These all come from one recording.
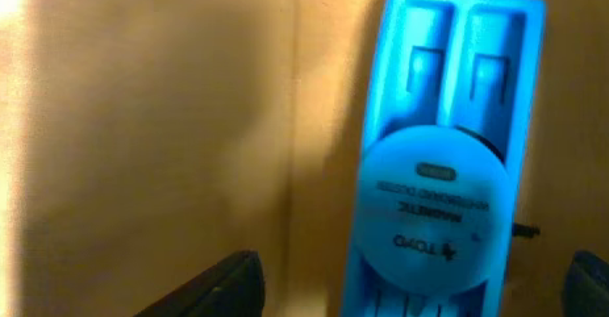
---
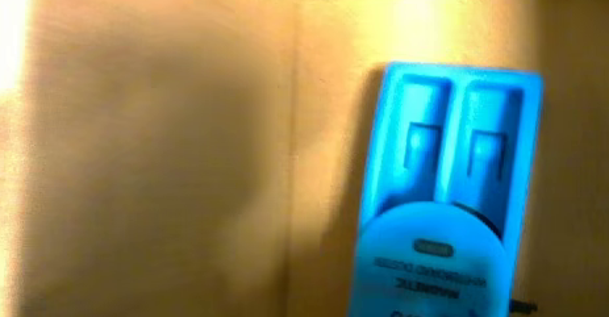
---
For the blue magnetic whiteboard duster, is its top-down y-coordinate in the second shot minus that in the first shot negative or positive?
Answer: positive
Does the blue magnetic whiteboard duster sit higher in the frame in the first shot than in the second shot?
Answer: yes
